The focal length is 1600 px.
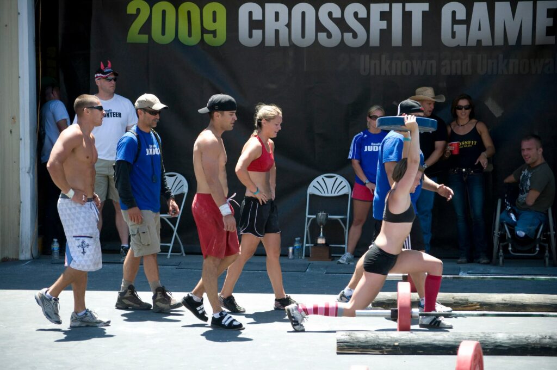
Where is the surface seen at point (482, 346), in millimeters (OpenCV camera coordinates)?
(1247, 987, 9820)

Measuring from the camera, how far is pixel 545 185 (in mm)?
18547

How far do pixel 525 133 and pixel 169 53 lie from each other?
4.69 metres

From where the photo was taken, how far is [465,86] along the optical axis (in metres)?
20.1

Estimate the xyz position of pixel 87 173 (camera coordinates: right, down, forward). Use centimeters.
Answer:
(-157, -10, 1320)

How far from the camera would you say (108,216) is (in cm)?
2130

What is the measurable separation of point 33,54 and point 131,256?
6242 mm

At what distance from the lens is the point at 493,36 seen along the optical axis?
19.9 m

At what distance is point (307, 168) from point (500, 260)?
312cm

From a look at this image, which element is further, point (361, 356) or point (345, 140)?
point (345, 140)

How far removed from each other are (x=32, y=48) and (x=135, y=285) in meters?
4.41

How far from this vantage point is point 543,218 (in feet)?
61.1

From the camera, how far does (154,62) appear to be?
20.9m

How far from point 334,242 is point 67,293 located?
221 inches

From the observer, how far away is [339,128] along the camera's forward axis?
2058 cm

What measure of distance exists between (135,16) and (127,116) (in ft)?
5.29

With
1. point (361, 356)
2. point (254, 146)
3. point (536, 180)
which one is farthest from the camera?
point (536, 180)

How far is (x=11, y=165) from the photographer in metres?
19.9

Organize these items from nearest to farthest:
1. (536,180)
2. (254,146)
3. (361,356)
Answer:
(361,356) < (254,146) < (536,180)

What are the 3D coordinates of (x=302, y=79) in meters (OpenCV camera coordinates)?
(0.31, -1.36, 20.58)

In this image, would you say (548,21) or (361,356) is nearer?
(361,356)

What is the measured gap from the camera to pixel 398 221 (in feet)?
39.6

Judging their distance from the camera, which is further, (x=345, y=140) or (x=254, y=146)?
(x=345, y=140)
